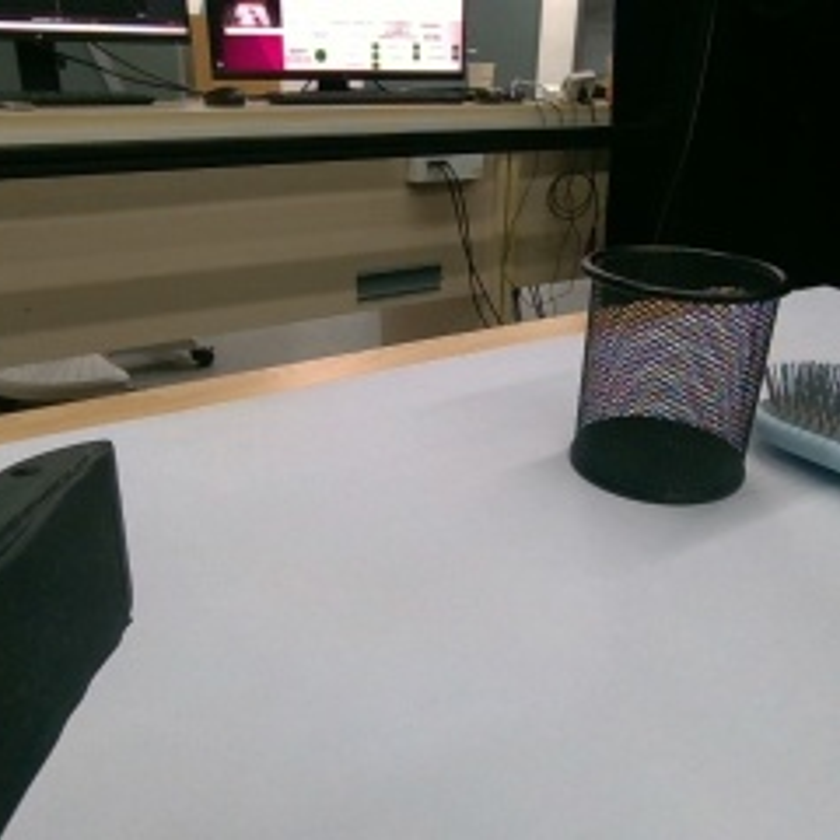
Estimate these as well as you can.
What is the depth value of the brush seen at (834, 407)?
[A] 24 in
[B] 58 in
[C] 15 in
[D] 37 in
[C]
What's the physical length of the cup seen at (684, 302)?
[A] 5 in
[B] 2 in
[A]
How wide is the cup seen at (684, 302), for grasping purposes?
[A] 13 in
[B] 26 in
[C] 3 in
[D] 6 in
[C]
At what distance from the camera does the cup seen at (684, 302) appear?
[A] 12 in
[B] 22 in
[A]
